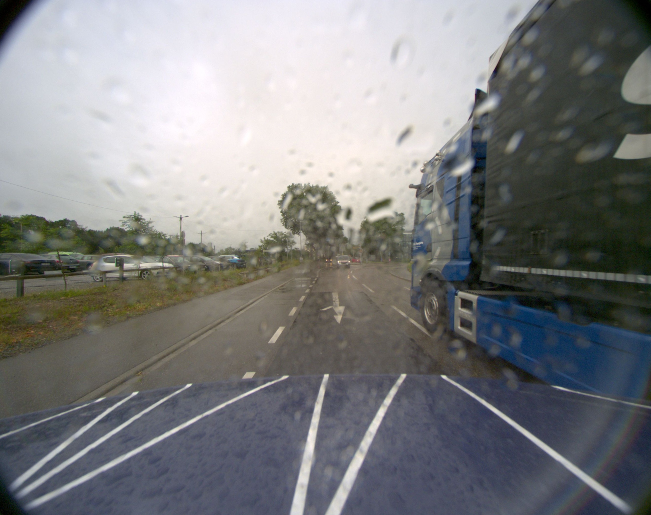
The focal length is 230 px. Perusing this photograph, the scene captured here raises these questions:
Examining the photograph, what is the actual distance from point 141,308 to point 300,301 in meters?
4.77

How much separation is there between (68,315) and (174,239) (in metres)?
5.90

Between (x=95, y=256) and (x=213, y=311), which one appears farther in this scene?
(x=95, y=256)

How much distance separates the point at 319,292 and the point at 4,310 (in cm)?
898

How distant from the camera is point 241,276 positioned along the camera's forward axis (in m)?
15.3

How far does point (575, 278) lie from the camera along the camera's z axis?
5.95 ft

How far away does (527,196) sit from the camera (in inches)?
92.4

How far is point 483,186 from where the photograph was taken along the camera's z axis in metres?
3.06

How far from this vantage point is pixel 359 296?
847 cm

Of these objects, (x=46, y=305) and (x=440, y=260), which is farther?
(x=46, y=305)

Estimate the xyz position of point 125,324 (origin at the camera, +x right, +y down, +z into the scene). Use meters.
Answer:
(-4.78, 1.52, 5.43)

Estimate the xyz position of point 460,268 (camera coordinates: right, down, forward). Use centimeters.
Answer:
(201, 12, 344)

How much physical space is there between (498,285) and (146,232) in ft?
41.0

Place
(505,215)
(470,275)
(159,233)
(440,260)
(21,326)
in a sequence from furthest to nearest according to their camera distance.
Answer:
(159,233) > (21,326) > (440,260) > (470,275) > (505,215)

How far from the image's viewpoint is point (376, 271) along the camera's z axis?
21973mm

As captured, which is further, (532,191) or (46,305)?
(46,305)

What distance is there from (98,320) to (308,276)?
14468 mm

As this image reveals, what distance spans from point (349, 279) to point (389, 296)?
6577 millimetres

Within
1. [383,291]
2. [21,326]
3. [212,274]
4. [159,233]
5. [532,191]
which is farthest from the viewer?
[212,274]

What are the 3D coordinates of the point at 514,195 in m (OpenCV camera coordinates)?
(2.32, -0.80, 2.82)

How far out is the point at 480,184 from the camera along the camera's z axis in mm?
3124

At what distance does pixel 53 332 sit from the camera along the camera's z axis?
4.64 metres

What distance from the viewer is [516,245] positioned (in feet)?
9.16
